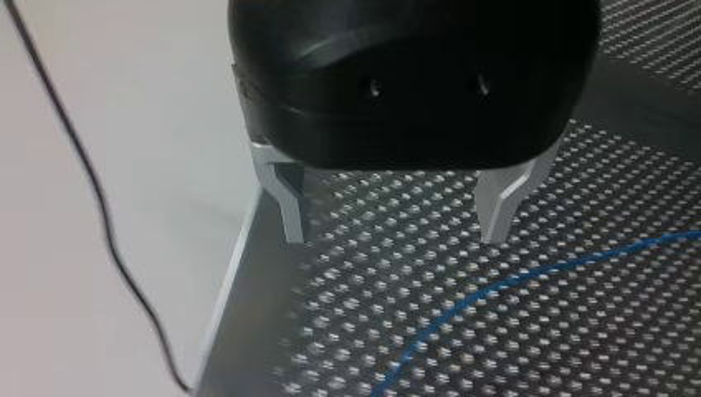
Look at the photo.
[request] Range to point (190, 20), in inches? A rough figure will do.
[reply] 19
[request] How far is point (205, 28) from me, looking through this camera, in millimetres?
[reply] 495
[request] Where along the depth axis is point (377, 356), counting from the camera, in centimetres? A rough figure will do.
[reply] 38
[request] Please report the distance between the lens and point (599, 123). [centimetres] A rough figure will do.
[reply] 57
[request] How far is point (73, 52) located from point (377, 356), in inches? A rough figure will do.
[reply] 14
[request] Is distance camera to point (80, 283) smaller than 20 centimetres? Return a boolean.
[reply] false
